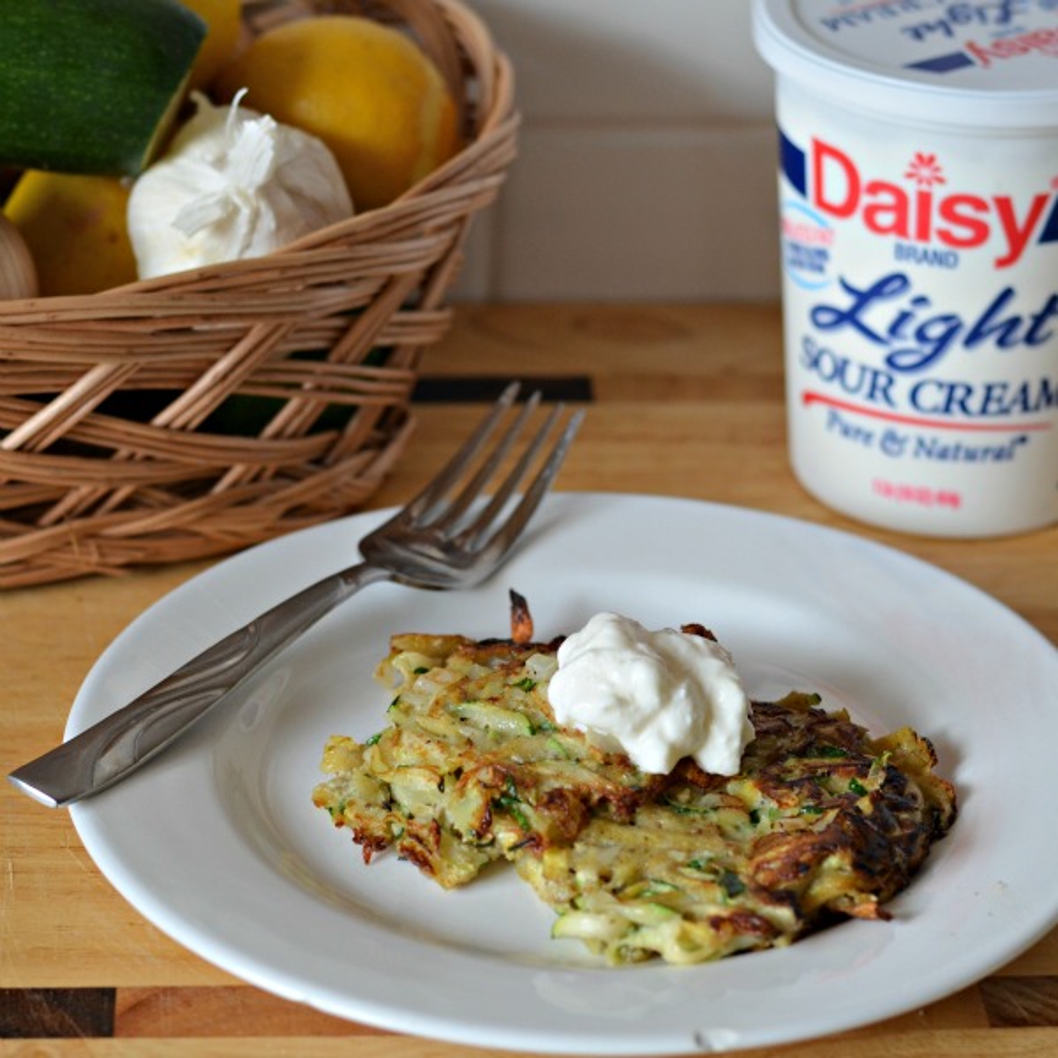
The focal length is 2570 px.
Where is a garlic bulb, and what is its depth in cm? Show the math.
Location: (231, 191)
Edge pixels: (129, 224), (334, 159)
Apparent size = sqrt((334 - 129)^2 + (224 - 159)^2) = 215 px
Real size ≈ 5.8 cm
Distance = focal length * real size / apparent size = 2570 * 5.8 / 215 = 69.3 cm
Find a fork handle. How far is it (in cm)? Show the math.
Location: (182, 697)
Edge pixels: (30, 796), (379, 566)
Apparent size = sqrt((379 - 30)^2 + (796 - 566)^2) = 418 px
Real size ≈ 10.0 cm
Distance = focal length * real size / apparent size = 2570 * 10.0 / 418 = 61.5 cm
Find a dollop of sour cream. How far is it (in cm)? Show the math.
Location: (653, 695)
Edge pixels: (559, 656), (752, 736)
Apparent size = sqrt((752 - 559)^2 + (736 - 656)^2) = 209 px
Real size ≈ 4.8 cm
Distance = focal length * real size / apparent size = 2570 * 4.8 / 209 = 59.0 cm
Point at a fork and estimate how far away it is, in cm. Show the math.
Location: (388, 552)
Edge pixels: (34, 796), (579, 425)
Apparent size = sqrt((579 - 34)^2 + (796 - 425)^2) = 659 px
Real size ≈ 17.4 cm
Distance = focal length * real size / apparent size = 2570 * 17.4 / 659 = 67.9 cm
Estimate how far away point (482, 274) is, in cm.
89.2
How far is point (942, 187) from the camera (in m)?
0.676
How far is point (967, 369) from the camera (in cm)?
70.3
